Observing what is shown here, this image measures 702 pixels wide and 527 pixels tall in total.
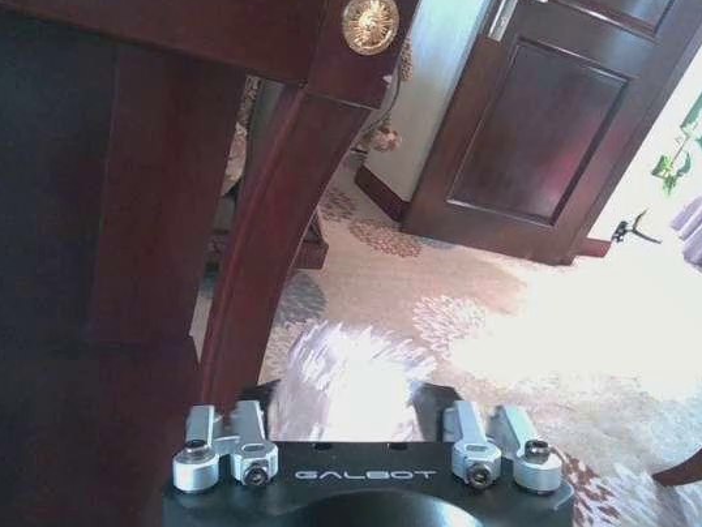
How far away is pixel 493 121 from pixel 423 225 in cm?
44.1

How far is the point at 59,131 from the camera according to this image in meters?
0.661

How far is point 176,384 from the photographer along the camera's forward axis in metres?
0.823

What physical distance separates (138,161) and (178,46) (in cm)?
44.5

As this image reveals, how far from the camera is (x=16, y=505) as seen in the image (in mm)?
576

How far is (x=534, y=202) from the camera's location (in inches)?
81.13

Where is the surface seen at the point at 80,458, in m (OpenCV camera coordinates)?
(-0.361, 0.261, 0.650)

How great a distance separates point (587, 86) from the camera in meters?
1.853

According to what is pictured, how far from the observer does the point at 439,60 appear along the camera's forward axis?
191.8 centimetres

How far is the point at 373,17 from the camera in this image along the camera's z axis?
36.8cm

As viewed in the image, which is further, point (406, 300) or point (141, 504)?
point (406, 300)

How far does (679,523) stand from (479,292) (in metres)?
0.837

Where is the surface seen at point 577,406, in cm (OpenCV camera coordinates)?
(56.8, 36.0, 129.9)

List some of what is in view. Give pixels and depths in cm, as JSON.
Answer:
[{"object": "round gold ornament", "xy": [371, 21], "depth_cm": 36.8}]

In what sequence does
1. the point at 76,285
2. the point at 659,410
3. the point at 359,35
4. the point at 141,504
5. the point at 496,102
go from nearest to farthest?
the point at 359,35, the point at 141,504, the point at 76,285, the point at 659,410, the point at 496,102

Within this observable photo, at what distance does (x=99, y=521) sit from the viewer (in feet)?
1.955

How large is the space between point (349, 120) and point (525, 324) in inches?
53.16
